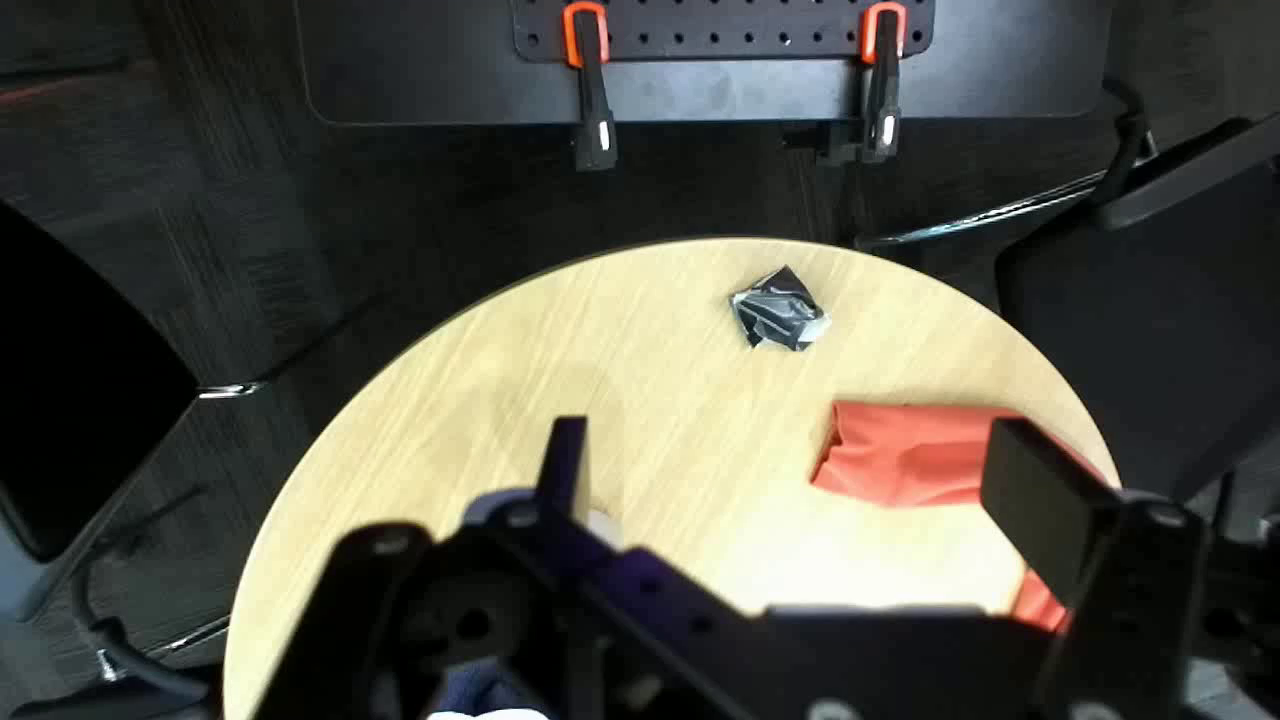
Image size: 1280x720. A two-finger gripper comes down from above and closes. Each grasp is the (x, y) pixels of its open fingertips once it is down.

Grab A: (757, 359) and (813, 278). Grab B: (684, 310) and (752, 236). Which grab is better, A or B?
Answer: A

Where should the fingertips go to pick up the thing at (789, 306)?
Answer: [[740, 343], [815, 289]]

